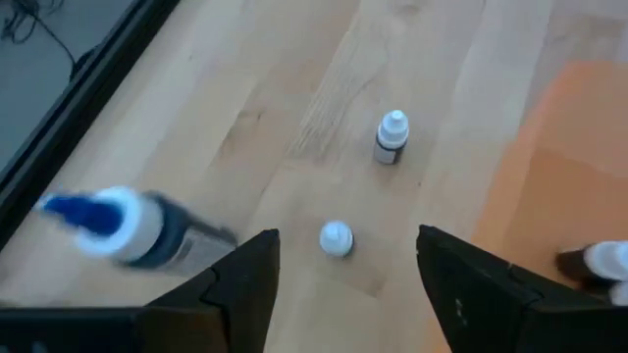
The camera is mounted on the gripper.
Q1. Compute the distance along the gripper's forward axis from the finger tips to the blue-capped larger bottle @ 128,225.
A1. 0.7 centimeters.

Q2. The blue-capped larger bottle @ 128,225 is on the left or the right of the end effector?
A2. Left.

